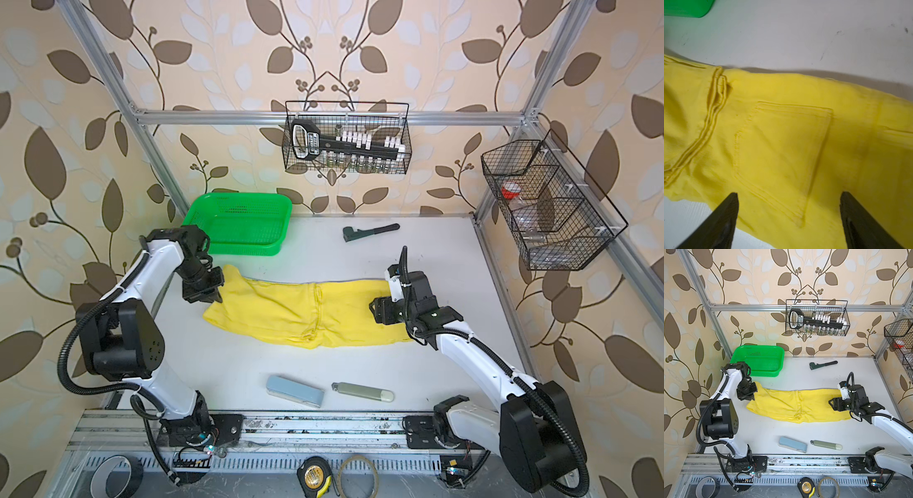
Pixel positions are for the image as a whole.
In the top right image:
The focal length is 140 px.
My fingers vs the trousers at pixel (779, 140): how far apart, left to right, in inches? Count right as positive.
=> -0.4
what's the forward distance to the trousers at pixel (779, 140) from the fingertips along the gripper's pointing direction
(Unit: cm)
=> 9.0
